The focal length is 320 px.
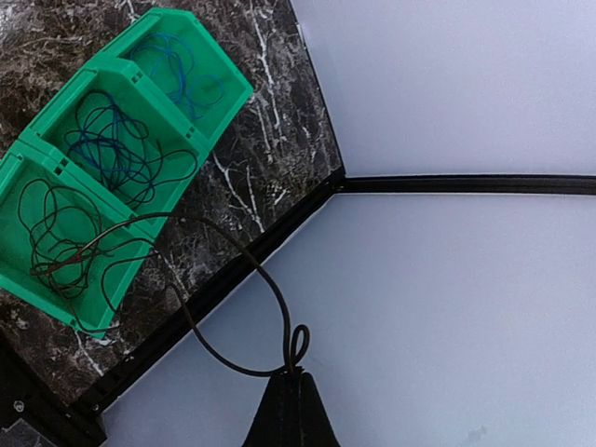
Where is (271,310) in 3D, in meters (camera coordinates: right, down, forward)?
(-0.028, 0.133, 0.480)

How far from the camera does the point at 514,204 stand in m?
0.498

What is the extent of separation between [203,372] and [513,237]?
0.515 metres

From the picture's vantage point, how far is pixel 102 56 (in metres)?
0.280

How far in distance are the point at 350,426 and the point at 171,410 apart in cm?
23.5

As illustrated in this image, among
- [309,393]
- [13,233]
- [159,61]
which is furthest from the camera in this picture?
[159,61]

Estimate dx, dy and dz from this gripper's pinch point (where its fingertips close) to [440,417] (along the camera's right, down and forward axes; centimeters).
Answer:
(14.5, 13.5, 15.3)

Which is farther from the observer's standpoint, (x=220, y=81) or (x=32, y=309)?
(x=220, y=81)

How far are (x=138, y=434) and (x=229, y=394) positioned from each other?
142 millimetres

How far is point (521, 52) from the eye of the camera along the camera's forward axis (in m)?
0.408

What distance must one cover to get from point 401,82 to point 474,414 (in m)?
0.590

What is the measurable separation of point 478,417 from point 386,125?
586mm

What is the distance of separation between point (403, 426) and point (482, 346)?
0.127 m

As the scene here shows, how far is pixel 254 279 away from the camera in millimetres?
565

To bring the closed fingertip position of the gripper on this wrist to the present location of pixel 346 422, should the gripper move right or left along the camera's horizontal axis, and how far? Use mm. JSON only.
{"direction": "right", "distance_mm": 59}

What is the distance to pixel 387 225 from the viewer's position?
58.7cm

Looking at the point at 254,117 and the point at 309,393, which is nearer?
the point at 309,393

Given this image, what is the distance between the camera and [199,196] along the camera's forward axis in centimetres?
44.8

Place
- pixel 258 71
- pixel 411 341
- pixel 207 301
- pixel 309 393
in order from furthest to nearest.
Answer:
pixel 258 71
pixel 207 301
pixel 411 341
pixel 309 393

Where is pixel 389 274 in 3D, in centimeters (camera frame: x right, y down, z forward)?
(15.2, 7.6, 46.5)

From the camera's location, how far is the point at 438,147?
0.612 m

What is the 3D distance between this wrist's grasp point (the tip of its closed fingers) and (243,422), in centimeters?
28.8

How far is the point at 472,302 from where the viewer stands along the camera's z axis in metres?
0.355

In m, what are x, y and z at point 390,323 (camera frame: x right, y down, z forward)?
(0.129, 0.127, 0.380)

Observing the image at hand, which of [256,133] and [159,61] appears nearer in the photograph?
[159,61]

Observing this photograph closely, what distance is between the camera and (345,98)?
67.4 cm

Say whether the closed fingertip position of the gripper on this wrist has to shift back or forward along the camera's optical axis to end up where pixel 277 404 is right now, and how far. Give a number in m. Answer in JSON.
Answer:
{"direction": "back", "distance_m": 0.021}
